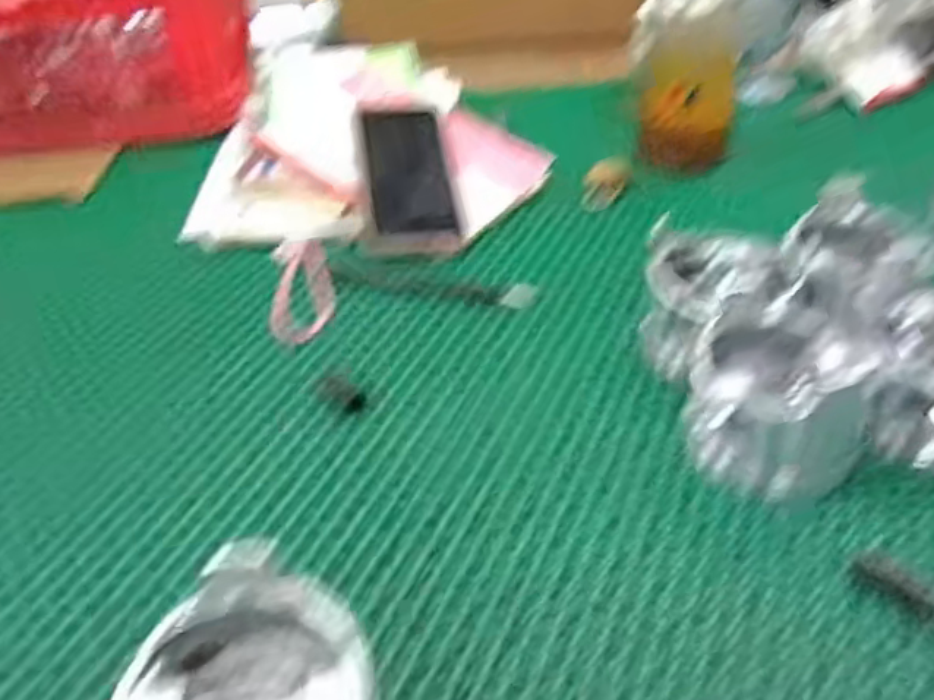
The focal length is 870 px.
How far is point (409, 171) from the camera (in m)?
0.67
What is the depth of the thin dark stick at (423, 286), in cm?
60.3
